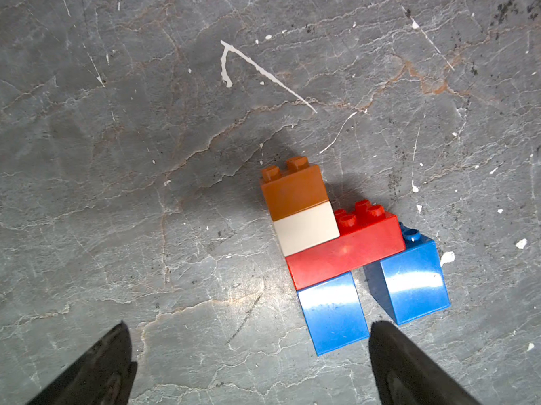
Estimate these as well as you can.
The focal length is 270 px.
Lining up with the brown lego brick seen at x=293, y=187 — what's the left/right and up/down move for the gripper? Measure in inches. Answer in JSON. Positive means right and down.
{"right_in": 0.8, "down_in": -1.1}

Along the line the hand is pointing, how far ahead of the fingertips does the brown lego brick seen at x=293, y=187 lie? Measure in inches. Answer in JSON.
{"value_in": 2.5}

